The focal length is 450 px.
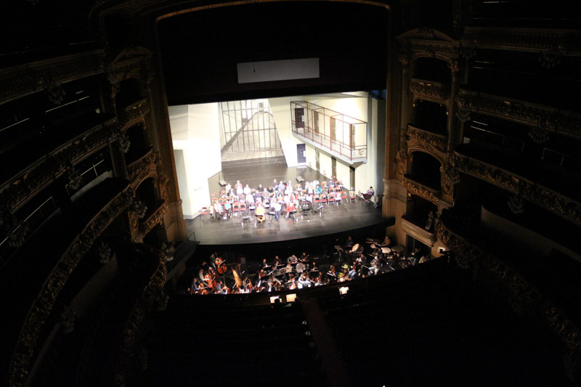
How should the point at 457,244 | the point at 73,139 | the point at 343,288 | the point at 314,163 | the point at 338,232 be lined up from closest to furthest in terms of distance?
the point at 73,139 → the point at 457,244 → the point at 343,288 → the point at 338,232 → the point at 314,163

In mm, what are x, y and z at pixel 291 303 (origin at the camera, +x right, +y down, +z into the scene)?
(38, 3830, 15766)

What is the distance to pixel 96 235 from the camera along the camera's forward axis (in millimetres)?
11508

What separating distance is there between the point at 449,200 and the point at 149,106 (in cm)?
1213

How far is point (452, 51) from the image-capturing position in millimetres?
15602

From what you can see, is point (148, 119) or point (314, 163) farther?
point (314, 163)

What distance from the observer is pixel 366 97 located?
72.1 ft

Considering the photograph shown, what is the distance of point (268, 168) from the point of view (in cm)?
2867

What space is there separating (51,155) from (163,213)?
27.1ft

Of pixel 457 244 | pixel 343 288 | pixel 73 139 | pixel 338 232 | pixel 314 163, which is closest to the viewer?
pixel 73 139

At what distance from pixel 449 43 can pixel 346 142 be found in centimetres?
866

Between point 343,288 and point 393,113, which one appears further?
point 393,113

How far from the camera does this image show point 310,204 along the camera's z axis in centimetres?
2228

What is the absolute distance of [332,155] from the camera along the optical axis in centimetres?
2419

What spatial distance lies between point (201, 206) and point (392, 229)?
937 centimetres

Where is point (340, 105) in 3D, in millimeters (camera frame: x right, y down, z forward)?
(2695, -4692, 24266)

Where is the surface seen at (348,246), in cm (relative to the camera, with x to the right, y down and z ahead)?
(260, 239, 2045)

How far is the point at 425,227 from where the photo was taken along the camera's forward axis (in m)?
18.9

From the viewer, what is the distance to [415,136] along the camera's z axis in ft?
62.0

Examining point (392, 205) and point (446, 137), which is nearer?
point (446, 137)

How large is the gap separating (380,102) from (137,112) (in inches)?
425

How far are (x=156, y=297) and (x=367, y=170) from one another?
13.0 m

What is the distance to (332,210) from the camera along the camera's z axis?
22.2 m
